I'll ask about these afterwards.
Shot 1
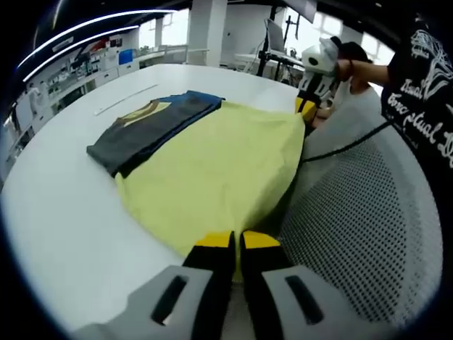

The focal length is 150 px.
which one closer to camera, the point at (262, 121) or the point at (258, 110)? The point at (262, 121) is the nearer one.
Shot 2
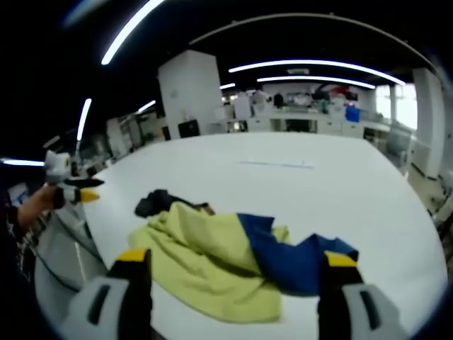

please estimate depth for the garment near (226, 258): 20.4 cm from the camera.
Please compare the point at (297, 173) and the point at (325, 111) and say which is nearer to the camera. the point at (297, 173)
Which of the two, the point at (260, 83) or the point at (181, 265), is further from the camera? The point at (260, 83) is further.
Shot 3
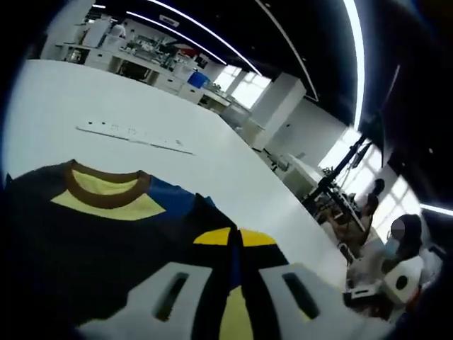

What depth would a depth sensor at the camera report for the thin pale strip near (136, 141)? I'd say 26.4 cm.
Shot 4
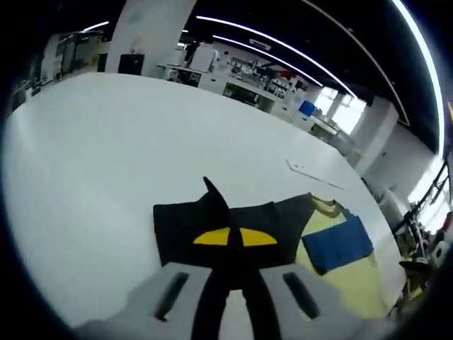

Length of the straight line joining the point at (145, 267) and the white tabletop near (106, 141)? 27.3 cm
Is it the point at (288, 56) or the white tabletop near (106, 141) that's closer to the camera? The white tabletop near (106, 141), it seems.
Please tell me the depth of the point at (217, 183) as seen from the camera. Somewhere near 27.6 cm.
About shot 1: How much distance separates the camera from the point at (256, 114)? The depth is 34.3 cm.
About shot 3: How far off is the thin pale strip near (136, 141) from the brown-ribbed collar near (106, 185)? Around 14.9 cm.
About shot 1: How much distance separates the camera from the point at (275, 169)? 17.4 cm.
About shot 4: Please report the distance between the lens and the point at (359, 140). 319.1 cm or so.
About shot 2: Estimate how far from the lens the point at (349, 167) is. Approximately 43.1 cm.
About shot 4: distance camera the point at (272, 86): Its depth is about 520.8 cm.
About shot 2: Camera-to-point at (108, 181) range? Looks like 74.0 cm.
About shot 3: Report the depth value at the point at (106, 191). 13.7 cm.
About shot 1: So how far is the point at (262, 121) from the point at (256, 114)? Around 4.7 cm.
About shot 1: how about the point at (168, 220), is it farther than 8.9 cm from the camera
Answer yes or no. yes
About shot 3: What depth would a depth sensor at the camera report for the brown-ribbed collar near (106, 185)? Looks like 14.3 cm.
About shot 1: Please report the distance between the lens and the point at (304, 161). The depth is 22.1 cm.
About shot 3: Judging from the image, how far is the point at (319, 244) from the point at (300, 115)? Approximately 506.0 cm.
